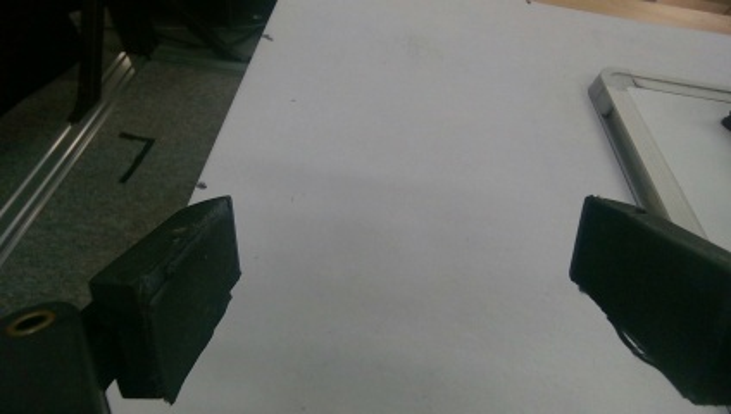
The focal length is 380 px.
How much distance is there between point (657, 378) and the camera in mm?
145

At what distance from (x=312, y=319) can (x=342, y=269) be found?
24mm

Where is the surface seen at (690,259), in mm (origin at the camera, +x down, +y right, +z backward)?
(10, 61, -69)

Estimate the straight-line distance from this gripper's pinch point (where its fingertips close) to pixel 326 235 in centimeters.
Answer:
5.7

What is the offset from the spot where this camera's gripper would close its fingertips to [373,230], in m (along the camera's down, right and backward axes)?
(0.008, -0.007, -0.055)

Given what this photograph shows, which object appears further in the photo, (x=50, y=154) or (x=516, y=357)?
(x=50, y=154)

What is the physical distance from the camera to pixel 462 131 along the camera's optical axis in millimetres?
214

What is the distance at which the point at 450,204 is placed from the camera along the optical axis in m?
0.18

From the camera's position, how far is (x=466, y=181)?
0.629 feet

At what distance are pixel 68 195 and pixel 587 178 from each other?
1109 mm

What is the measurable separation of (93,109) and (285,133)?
47.07 inches

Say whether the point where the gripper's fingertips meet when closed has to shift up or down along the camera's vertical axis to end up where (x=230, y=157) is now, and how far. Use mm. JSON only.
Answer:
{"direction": "up", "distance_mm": 26}

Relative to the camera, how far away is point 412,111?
0.22m

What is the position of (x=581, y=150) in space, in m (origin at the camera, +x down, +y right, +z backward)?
(-0.033, 0.127, -0.219)

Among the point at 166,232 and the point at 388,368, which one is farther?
the point at 388,368

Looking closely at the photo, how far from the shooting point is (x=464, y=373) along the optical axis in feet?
0.44

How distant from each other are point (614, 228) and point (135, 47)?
1.50 metres

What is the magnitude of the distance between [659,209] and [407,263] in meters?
0.14

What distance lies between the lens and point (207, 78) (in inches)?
48.86

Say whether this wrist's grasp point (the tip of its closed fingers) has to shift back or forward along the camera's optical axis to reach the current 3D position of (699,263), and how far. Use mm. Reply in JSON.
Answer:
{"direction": "back", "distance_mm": 44}

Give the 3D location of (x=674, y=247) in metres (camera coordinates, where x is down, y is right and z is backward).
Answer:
(0.008, 0.060, -0.072)

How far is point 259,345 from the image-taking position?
0.430 feet

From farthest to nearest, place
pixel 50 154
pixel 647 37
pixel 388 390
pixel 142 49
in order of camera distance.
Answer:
pixel 142 49
pixel 50 154
pixel 647 37
pixel 388 390

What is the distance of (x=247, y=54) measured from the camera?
51.16 inches

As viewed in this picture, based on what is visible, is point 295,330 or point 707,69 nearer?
point 295,330

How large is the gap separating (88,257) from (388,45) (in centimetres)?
89.0

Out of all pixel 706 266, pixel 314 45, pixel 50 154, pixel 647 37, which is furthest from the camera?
pixel 50 154
